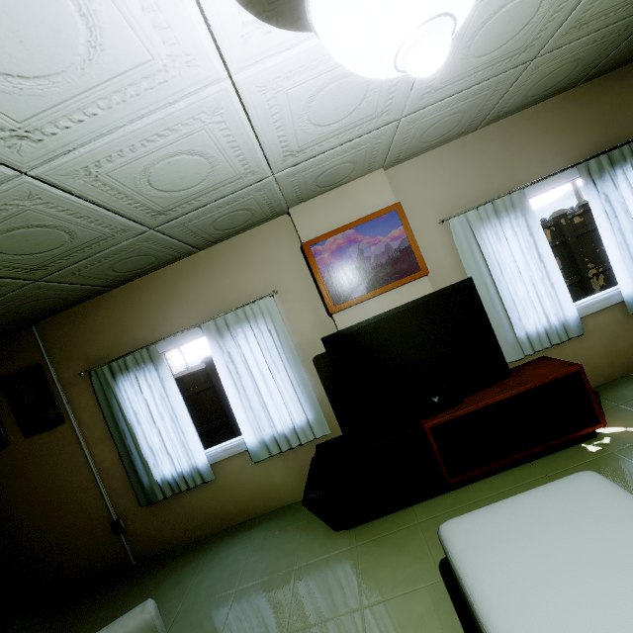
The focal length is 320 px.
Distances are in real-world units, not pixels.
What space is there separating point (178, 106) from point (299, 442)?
295cm

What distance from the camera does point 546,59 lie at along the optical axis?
231cm

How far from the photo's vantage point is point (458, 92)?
225 centimetres

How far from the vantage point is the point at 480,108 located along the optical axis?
266 cm

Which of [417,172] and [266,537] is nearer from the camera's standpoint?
[266,537]

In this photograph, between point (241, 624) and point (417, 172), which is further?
point (417, 172)

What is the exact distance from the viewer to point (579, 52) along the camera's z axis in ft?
7.90

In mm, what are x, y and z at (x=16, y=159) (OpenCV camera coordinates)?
(-1238, -647, 1306)

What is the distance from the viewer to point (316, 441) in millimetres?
3301

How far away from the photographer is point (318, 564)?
237 centimetres

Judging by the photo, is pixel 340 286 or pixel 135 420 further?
pixel 135 420

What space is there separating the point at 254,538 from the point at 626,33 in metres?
5.21

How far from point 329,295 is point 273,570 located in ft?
7.67

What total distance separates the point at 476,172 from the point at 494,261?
906 millimetres

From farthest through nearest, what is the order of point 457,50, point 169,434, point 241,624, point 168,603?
1. point 169,434
2. point 168,603
3. point 241,624
4. point 457,50

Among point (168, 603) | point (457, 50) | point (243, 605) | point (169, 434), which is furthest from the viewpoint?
point (169, 434)

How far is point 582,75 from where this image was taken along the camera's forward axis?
9.39 feet

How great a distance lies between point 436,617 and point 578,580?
82 centimetres

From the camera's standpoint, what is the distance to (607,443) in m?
2.38

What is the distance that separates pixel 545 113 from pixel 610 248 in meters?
1.46

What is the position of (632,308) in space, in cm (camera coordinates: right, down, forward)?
(306, -8, 306)

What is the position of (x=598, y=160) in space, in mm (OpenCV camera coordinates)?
(2708, -1494, 3035)

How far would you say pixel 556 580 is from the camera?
1268mm
